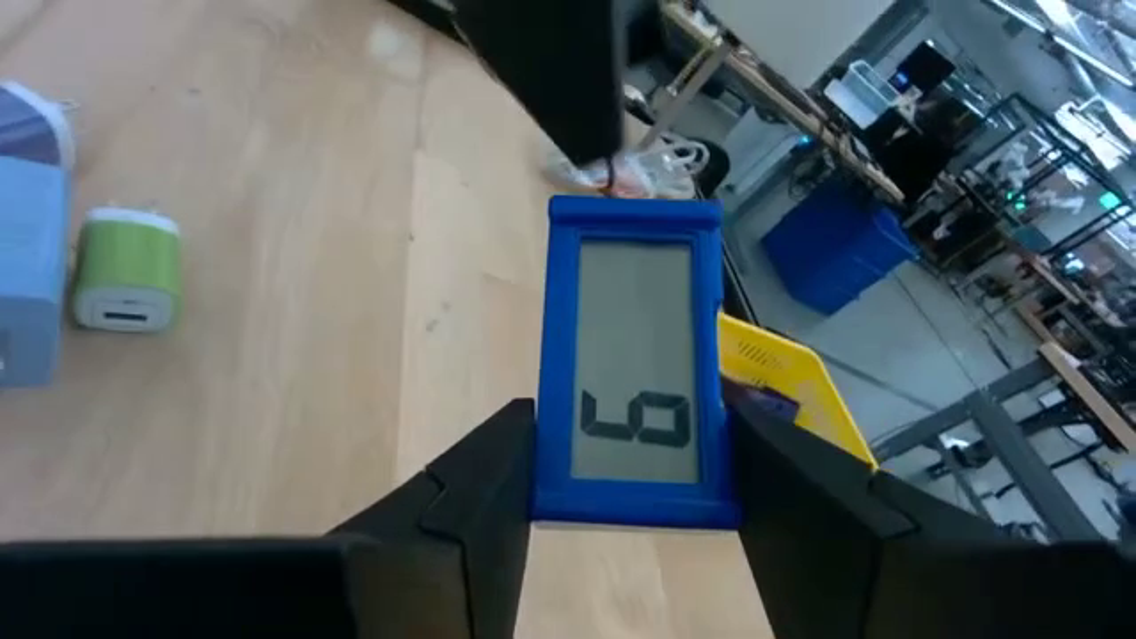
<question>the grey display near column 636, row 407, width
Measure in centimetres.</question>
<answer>Something like 2.1 centimetres.</answer>
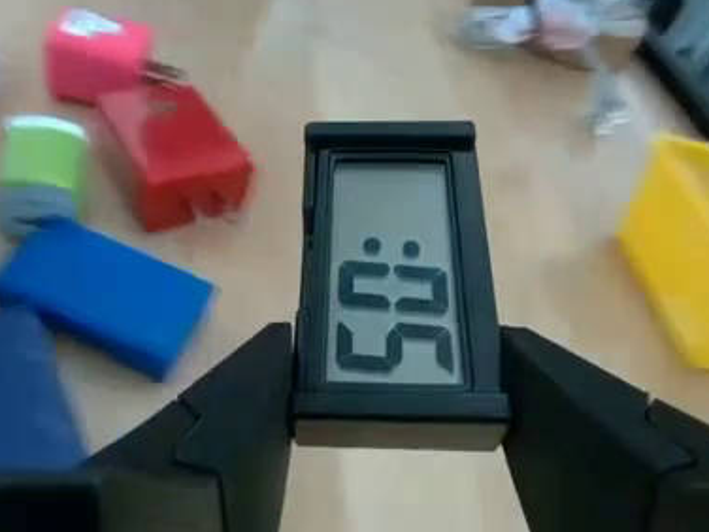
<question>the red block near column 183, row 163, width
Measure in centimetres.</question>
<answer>Something like 4.9 centimetres.</answer>
